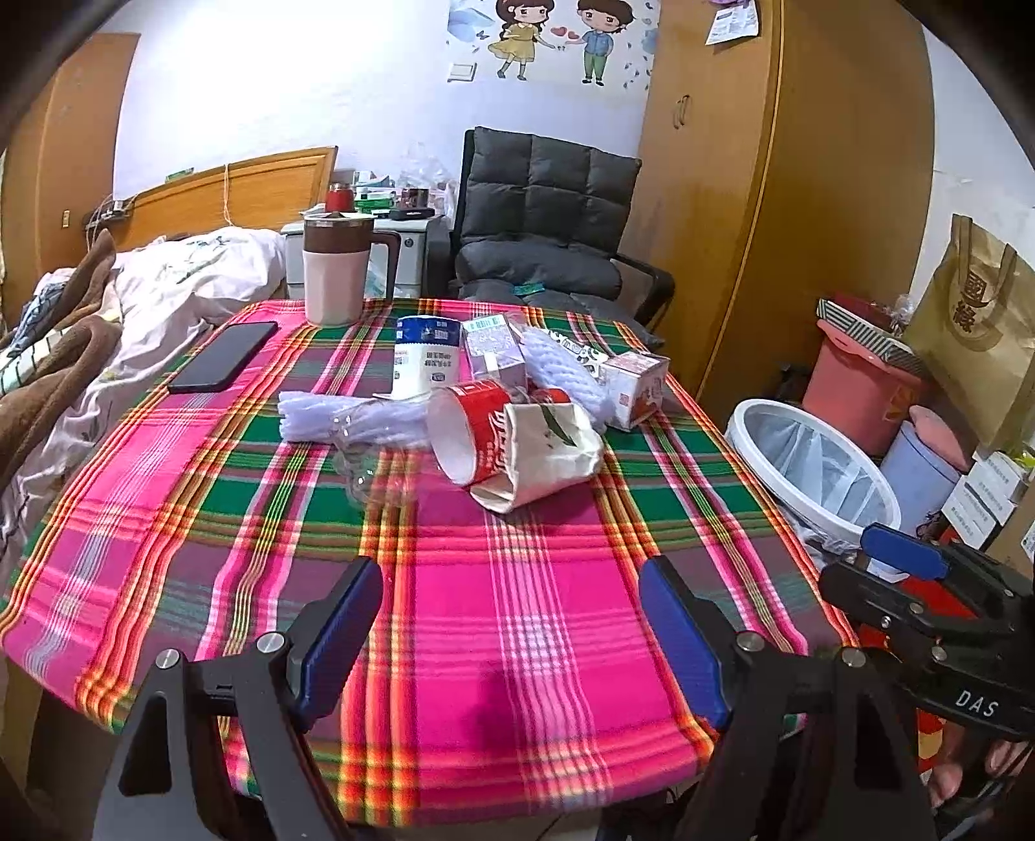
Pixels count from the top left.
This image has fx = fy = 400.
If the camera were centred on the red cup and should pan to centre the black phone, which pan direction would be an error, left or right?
right
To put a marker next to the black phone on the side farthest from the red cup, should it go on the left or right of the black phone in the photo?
left
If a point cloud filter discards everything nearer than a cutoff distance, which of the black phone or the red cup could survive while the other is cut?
the black phone
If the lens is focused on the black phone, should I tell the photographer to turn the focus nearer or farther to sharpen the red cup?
nearer
